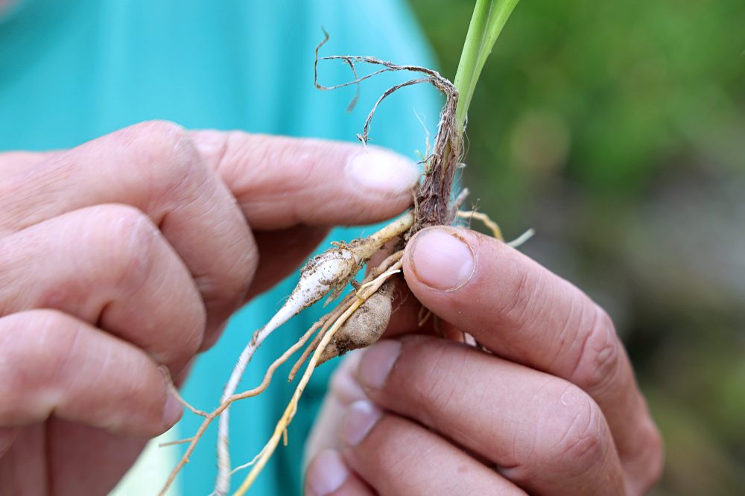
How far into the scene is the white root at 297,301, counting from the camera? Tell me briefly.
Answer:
The white root at 297,301 sits 14.5 centimeters from the camera.
